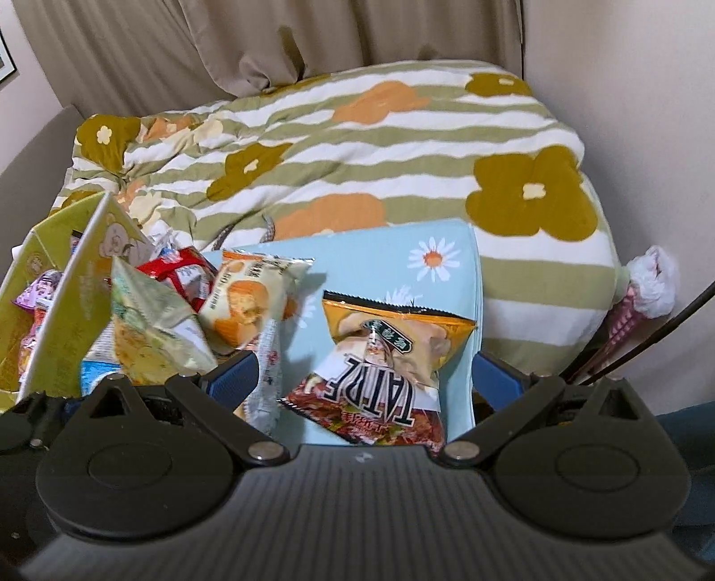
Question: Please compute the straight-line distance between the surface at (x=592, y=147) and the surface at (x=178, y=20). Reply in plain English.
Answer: The surface at (x=592, y=147) and the surface at (x=178, y=20) sit about 1.553 m from each other.

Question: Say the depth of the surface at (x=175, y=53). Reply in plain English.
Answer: Looking through the camera, the surface at (x=175, y=53) is about 1.022 m away.

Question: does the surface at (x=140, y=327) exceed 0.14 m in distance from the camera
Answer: yes

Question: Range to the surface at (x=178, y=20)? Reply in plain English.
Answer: From where the picture was taken, the surface at (x=178, y=20) is about 0.877 m away.

